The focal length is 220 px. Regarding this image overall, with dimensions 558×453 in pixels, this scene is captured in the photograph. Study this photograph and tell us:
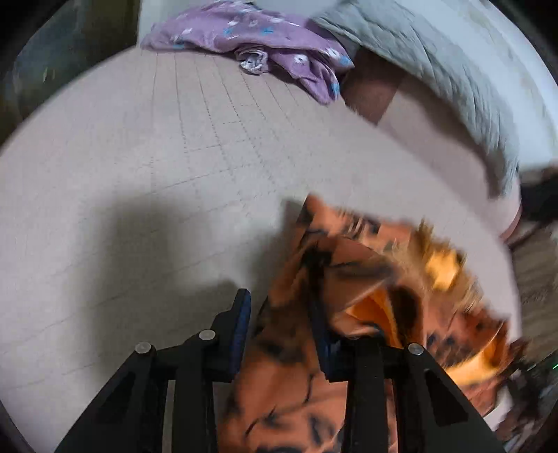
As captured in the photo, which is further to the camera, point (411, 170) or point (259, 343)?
point (411, 170)

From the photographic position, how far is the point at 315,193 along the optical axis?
17.6 centimetres

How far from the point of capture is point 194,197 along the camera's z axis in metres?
0.135

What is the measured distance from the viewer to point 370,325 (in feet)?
0.251

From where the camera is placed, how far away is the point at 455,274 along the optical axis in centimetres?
19.9

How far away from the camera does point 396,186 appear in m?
0.248

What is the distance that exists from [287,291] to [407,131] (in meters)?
0.461

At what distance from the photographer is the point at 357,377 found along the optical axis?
0.054m

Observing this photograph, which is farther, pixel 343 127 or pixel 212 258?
pixel 343 127

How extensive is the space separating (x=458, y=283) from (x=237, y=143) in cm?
29.9

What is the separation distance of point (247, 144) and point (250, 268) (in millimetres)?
112

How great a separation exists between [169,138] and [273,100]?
5.88 inches

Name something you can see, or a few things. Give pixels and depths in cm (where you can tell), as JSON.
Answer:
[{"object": "pale quilted bed", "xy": [140, 174], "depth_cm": 12.6}, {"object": "grey quilted blanket", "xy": [436, 70]}, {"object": "purple flowered garment", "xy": [265, 42]}]

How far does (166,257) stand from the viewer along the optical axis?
111 mm

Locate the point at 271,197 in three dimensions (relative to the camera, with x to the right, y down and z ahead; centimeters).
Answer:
(-0.5, -3.1, 15.7)

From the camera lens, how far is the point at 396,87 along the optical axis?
30.7cm

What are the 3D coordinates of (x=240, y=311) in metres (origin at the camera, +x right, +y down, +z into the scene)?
(-0.017, 0.032, 0.092)
